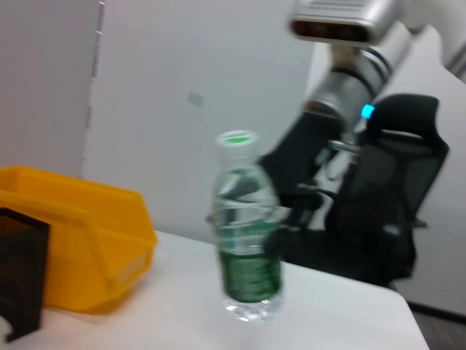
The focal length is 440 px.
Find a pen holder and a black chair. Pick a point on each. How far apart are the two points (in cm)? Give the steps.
Pen holder: at (18, 273), depth ≈ 41.1 cm
Black chair: at (394, 197), depth ≈ 212.8 cm
Offset in the image plane ≈ 98.4 cm
Depth offset = 212.8 - 41.1 = 171.7 cm
Straight-line distance = √(offset in the image plane² + depth offset²) = √(98.4² + 171.7²) = 197.9 cm
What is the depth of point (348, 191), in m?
2.29
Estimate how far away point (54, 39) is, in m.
0.71
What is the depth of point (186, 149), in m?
0.85
